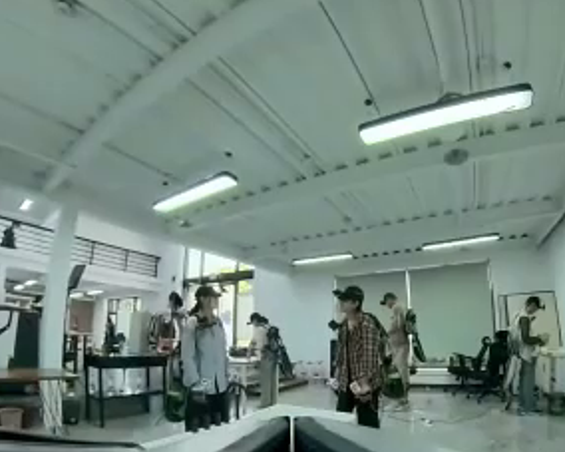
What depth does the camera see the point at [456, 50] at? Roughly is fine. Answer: The depth is 172 centimeters.
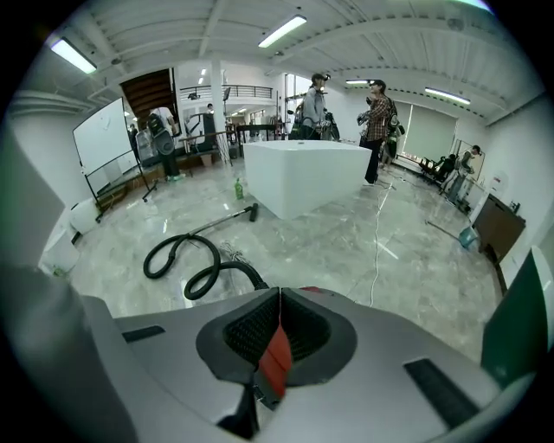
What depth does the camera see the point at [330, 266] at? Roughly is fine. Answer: The depth is 78 centimeters.
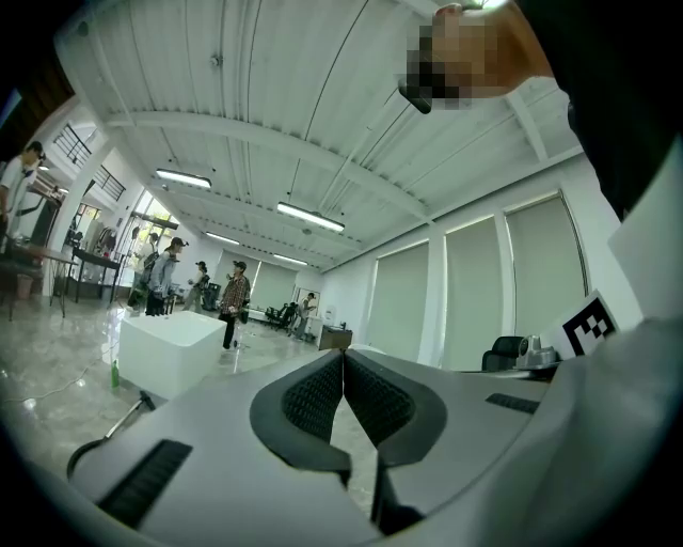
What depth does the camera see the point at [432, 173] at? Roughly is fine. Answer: The depth is 171 centimeters.
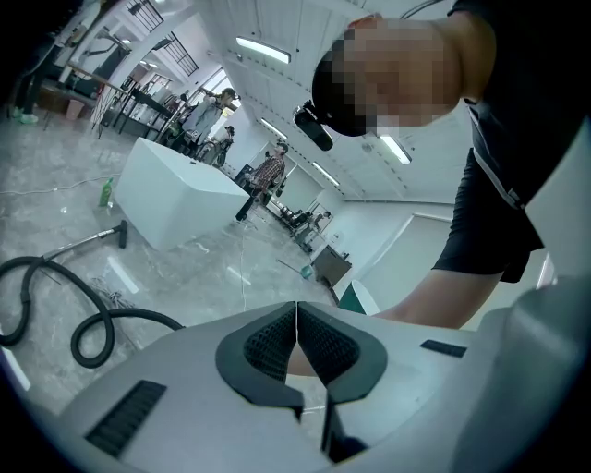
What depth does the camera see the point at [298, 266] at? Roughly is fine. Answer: The depth is 301 centimeters.
